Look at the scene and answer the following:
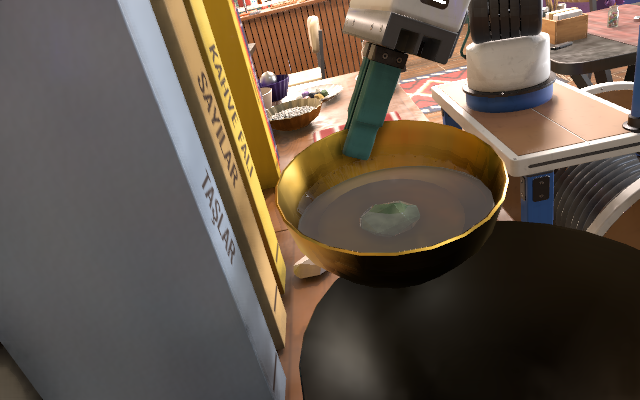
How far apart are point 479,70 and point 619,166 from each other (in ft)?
1.399

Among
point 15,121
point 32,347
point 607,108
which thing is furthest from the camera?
point 607,108

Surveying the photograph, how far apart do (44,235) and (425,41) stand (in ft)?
0.838

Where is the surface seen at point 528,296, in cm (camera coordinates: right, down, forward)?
(14.8, 6.9, 32.0)

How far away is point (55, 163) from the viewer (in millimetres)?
211

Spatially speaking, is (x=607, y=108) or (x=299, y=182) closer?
(x=299, y=182)

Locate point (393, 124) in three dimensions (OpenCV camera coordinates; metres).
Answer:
(0.058, -0.059, 0.352)

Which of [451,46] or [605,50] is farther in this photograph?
[605,50]

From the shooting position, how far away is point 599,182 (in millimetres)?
1022

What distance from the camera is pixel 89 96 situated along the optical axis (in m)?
0.197

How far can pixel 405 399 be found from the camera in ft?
0.925

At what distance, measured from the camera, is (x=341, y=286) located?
32.3cm

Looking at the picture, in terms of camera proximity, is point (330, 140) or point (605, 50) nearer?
point (330, 140)

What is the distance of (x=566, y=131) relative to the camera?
0.758 meters

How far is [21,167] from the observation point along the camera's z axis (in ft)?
0.693

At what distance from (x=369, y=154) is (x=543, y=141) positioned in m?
0.519

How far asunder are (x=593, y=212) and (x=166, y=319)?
1.024m

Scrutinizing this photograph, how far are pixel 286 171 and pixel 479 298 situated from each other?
0.558ft

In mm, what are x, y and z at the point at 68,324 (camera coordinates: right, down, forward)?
(-143, 71, 255)

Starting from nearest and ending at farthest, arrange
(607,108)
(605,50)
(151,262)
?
(151,262) → (607,108) → (605,50)

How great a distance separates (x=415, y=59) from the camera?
521.6 cm

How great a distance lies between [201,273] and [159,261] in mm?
23

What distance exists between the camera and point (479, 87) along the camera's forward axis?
2.984ft
